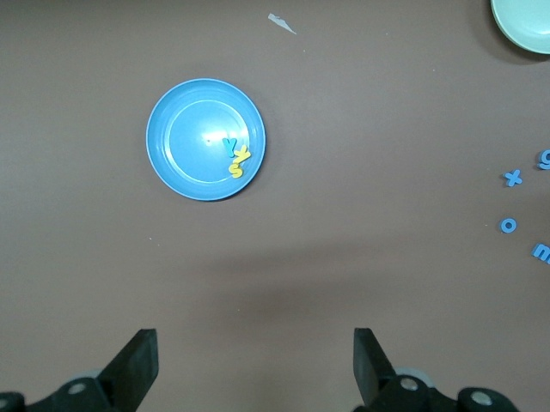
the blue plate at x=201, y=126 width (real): 19.7cm
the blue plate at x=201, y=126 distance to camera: 56.2cm
